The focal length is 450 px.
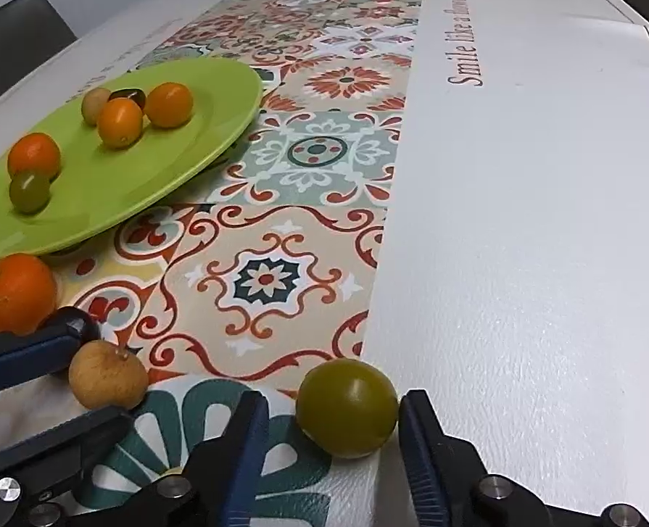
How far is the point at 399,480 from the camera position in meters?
0.117

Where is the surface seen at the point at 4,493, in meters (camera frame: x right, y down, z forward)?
(-0.084, 0.058, 0.082)

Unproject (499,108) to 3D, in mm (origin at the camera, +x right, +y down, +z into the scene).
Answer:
(107, -96, 248)

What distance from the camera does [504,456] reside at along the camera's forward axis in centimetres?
11.7

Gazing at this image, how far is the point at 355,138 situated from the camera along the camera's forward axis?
24.0 centimetres

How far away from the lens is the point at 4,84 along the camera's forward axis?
82.1cm

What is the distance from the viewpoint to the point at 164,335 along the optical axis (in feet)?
0.541

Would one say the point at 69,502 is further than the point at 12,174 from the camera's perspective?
No

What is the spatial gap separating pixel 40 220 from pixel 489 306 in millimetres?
243

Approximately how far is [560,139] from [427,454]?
204mm

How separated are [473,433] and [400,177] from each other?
0.419 feet

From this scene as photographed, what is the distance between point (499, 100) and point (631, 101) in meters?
0.109

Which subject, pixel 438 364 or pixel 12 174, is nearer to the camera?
pixel 438 364

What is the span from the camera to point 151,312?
6.83 inches

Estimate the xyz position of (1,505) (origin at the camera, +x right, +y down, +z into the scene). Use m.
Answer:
(-0.084, 0.061, 0.079)

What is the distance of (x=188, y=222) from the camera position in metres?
0.209

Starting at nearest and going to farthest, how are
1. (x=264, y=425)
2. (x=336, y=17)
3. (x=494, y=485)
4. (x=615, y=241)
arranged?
(x=494, y=485) → (x=264, y=425) → (x=615, y=241) → (x=336, y=17)

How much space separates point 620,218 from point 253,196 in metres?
0.177

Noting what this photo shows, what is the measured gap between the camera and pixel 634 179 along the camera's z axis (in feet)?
0.630

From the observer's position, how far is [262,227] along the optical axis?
0.655 feet

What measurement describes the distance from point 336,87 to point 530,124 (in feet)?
0.425

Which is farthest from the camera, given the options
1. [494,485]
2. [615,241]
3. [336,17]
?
[336,17]
